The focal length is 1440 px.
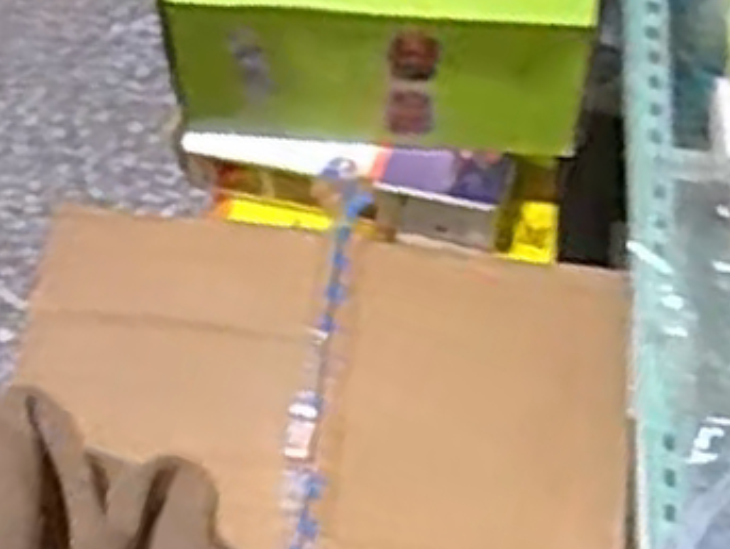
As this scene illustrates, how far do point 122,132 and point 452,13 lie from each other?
0.599m

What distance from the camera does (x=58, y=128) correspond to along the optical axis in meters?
1.622

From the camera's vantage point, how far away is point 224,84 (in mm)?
1237

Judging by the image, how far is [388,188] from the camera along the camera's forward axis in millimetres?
1240

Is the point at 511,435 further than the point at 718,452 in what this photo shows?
Yes

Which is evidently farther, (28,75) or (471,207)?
(28,75)

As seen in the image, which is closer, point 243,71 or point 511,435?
point 511,435

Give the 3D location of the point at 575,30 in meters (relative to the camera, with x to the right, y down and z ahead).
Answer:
(0.160, -0.185, 1.117)

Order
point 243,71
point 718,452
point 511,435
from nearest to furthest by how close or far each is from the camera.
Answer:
point 718,452
point 511,435
point 243,71

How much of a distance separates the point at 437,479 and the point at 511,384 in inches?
3.59

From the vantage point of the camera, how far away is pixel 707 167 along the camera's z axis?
103.3cm

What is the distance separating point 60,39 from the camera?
168.4cm

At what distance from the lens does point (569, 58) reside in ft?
3.720

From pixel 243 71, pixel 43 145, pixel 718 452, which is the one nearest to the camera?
pixel 718 452

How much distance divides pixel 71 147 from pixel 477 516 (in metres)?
0.767

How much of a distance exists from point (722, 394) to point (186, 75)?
572 mm

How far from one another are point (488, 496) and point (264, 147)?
1.262 ft

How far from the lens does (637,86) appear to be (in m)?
1.106

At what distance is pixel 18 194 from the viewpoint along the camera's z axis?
1.575 m

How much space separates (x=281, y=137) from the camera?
4.122 ft

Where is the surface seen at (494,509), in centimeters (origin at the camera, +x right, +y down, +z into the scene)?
(9.4, 17.1, 104.1)

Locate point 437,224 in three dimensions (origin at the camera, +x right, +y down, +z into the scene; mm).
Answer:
(63, -43, 1260)

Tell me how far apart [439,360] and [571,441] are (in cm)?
11.6
